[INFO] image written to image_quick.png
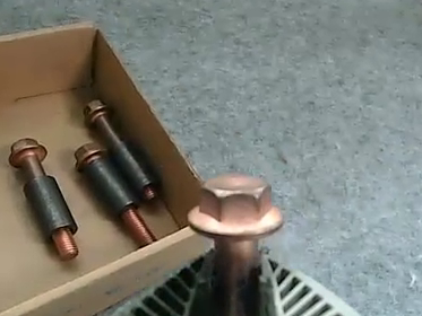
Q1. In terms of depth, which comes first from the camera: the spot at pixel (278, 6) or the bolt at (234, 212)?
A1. the bolt at (234, 212)

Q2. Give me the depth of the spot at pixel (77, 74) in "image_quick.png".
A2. 34.0 cm

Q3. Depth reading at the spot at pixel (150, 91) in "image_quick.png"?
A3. 37.0 cm

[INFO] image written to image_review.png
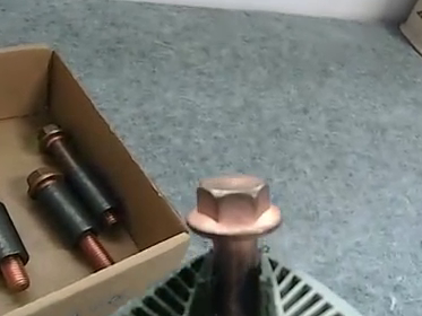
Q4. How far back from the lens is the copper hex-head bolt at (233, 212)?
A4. 10.7 cm

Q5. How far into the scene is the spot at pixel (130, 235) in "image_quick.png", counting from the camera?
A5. 29.9 cm

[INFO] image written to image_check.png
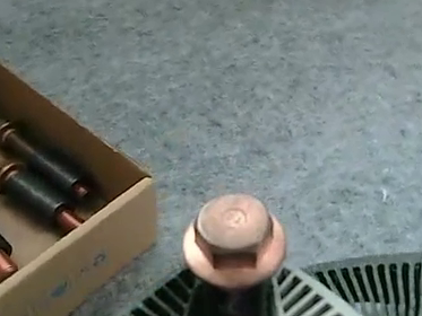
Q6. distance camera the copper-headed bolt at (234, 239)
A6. 10.2 cm

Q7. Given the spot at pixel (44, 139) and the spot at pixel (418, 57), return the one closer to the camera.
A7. the spot at pixel (44, 139)

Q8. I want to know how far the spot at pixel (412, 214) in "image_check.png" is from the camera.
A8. 30.6 cm

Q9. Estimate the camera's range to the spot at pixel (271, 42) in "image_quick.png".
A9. 43.5 cm

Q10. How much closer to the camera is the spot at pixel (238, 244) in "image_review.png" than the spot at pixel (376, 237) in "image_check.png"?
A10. 18.2 cm

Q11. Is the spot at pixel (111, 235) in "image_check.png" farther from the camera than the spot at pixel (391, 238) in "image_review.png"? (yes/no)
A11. no

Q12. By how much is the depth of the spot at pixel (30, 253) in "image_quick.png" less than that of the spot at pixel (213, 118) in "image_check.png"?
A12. 7.6 cm

